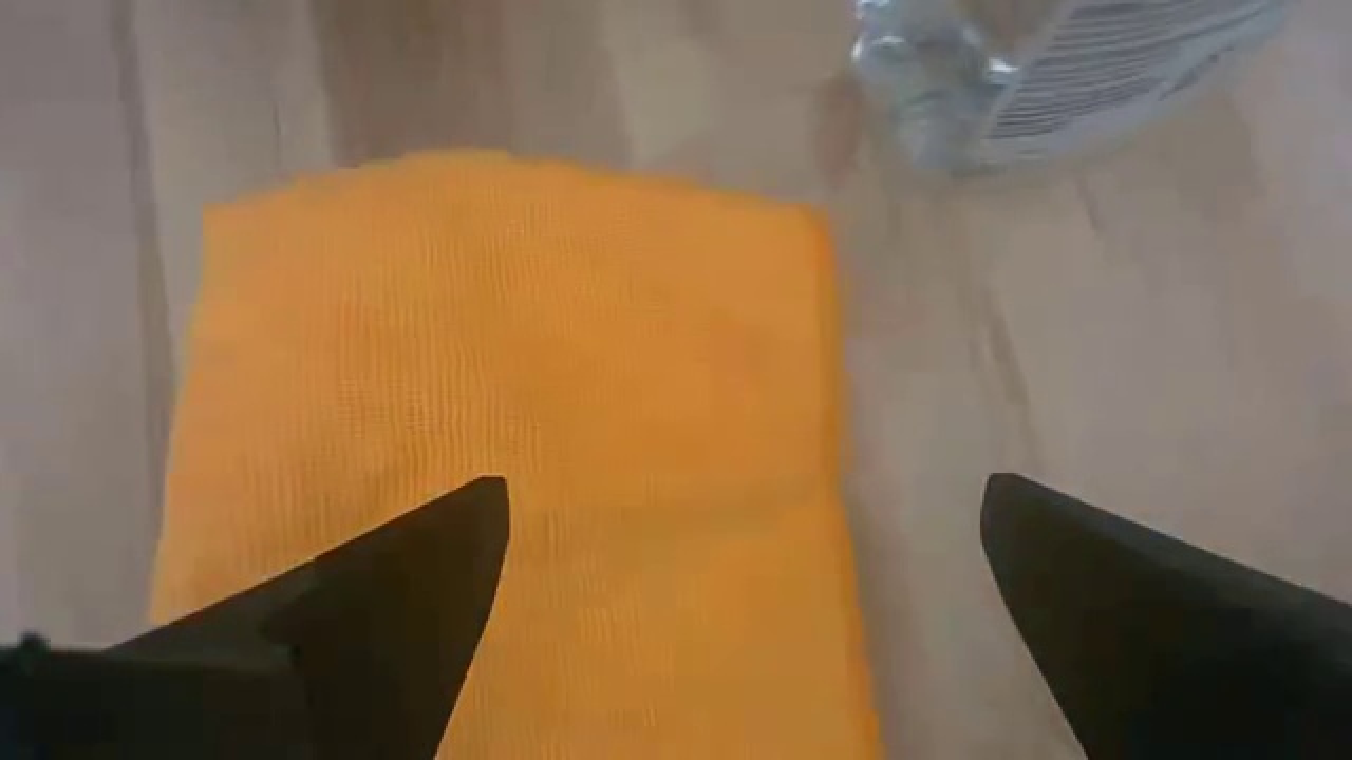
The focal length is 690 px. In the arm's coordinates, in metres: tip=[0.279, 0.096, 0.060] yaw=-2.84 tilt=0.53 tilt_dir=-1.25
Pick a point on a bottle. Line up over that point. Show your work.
Bottle: at (974, 108)
Where the gripper would land: (731, 502)
Gap right in the picture ~ 0.074 m
Gap up in the picture ~ 0.112 m
Picture right, in the arm's axes = (cos(yaw), sin(yaw)) = (cos(-2.84), sin(-2.84)) = (-0.955, -0.297)
Picture up, in the arm's axes = (-sin(yaw), cos(yaw)) = (0.297, -0.955)
Move = gap right * picture right + gap up * picture up = 0.074 * (-0.955, -0.297) + 0.112 * (0.297, -0.955) = (-0.037, -0.129) m
Target = tip + move = (0.279, 0.096) + (-0.037, -0.129) = (0.242, -0.033) m
Length of the move = sqrt((-0.037)**2 + (-0.129)**2) = 0.134 m
Lined up before the move (within 0.02 m)? 0.134 >= 0.02, so no
